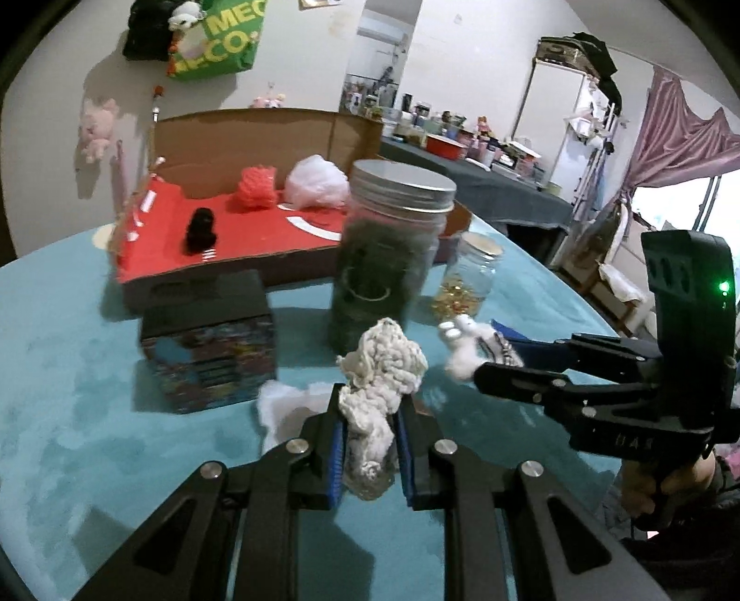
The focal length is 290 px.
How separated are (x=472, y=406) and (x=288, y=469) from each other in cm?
15.5

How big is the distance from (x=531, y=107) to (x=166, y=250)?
2206 millimetres

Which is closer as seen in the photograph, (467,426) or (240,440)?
(240,440)

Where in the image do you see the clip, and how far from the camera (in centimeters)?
(461, 358), 14.9 centimeters

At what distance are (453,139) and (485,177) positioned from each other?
1.612ft

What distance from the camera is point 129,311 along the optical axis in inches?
6.96

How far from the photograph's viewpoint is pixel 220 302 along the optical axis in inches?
4.81

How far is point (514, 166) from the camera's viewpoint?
50.05 inches

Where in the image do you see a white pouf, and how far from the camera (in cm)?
[316, 183], 35.7 cm

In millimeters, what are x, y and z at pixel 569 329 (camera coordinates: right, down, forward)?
(246, 32, 291)

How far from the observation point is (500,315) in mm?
279

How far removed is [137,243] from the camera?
204mm

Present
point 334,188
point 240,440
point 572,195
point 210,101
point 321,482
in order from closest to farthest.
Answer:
1. point 321,482
2. point 240,440
3. point 334,188
4. point 210,101
5. point 572,195

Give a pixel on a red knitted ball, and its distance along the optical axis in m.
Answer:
(257, 187), 0.323 m

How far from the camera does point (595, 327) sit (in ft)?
1.028

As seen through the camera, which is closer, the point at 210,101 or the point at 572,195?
the point at 210,101

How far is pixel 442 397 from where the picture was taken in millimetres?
185

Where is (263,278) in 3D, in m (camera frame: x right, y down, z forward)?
(-0.088, -0.019, 0.226)

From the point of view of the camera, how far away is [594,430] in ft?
0.254

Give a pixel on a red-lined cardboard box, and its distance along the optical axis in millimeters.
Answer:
(257, 239), 290 millimeters

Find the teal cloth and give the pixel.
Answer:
(66, 393)

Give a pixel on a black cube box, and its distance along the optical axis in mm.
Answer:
(211,342), 115 mm

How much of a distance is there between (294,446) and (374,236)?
104 millimetres
